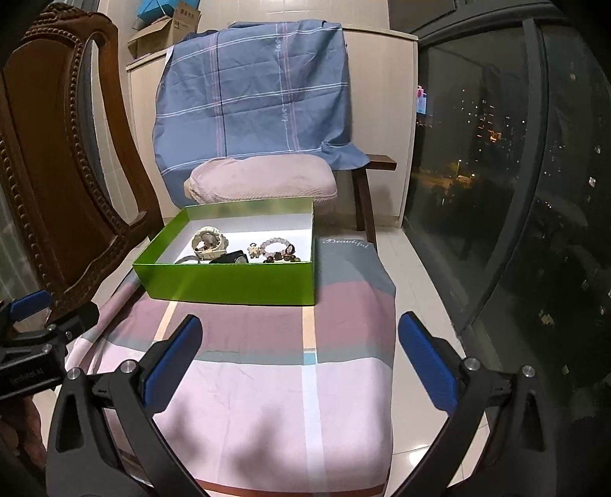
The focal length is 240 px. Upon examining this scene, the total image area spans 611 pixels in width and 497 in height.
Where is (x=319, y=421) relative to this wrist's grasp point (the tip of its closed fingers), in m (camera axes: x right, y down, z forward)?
(0.015, 0.129, 0.051)

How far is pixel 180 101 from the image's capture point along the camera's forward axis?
33.79 inches

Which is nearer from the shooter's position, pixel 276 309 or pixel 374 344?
pixel 374 344

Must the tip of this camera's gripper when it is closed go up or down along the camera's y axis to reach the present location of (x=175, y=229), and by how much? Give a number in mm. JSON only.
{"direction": "up", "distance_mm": 75}

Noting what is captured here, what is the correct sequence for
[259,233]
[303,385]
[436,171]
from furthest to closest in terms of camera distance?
[436,171] > [259,233] > [303,385]

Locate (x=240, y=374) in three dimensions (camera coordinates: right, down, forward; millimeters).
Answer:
(-68, 139, 228)

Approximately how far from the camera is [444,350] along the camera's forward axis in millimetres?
74

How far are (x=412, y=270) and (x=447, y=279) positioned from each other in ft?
0.646

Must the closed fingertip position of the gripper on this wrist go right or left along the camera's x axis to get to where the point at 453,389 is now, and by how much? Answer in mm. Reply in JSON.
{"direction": "right", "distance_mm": 50}

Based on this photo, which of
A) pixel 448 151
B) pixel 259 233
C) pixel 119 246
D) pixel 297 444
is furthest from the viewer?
pixel 448 151

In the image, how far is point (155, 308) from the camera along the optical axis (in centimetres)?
30.9

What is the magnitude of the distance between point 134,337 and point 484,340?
0.890 meters

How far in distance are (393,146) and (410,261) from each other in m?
0.585

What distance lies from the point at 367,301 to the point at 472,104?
0.827 m

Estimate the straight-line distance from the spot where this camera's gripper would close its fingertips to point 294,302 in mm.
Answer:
182

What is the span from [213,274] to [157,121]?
1020 millimetres

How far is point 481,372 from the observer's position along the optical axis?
55mm

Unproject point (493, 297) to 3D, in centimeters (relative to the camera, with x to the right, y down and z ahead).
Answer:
(58.7, 14.9, 53.2)

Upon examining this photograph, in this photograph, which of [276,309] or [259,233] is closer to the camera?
[276,309]

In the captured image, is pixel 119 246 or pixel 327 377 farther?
pixel 119 246

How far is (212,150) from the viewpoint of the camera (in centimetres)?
94.7

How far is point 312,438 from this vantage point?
0.165 metres

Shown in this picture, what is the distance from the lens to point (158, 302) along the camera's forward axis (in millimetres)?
320

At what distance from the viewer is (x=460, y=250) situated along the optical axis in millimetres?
766

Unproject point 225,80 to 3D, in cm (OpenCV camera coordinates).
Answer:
(-35.0, -77.2, 83.9)

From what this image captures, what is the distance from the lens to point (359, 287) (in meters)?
0.323

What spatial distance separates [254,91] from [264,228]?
79.9 centimetres
